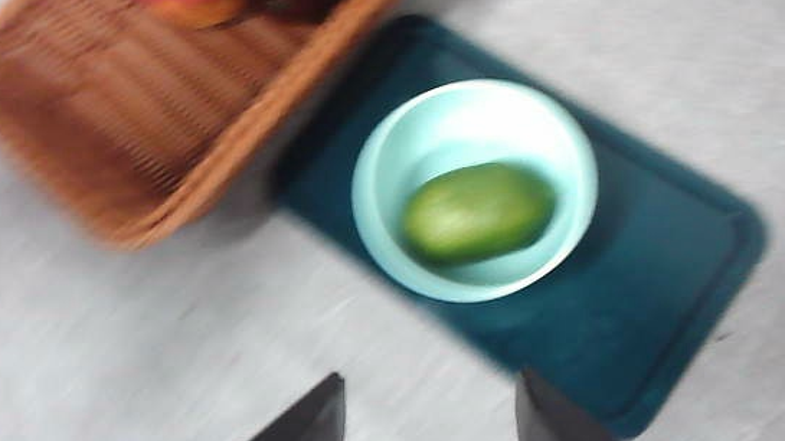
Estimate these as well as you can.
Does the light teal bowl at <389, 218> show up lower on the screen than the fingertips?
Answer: no
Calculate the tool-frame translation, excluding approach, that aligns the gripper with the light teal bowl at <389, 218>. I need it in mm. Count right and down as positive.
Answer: (-22, 48)
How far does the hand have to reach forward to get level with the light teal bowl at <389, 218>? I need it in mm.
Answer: 236
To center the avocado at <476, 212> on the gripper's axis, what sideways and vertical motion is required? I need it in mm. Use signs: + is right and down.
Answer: (25, 37)
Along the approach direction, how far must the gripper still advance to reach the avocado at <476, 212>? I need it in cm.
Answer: 21.3
